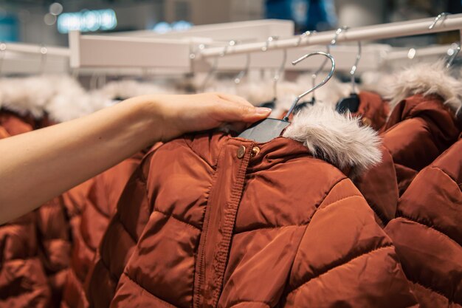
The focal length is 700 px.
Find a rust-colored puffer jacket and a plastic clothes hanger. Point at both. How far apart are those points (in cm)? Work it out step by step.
Rust-colored puffer jacket: at (412, 136), depth ~ 88.8 cm
Plastic clothes hanger: at (280, 125), depth ~ 84.1 cm
Difference across the image ~ 17.2 cm
Depth difference = 88.8 - 84.1 = 4.7 cm
Total distance = sqrt(difference across the image**2 + depth difference**2) = sqrt(17.2**2 + 4.7**2) = 17.8 cm
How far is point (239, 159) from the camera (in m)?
0.816
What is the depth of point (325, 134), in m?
0.790
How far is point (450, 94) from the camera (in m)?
0.911
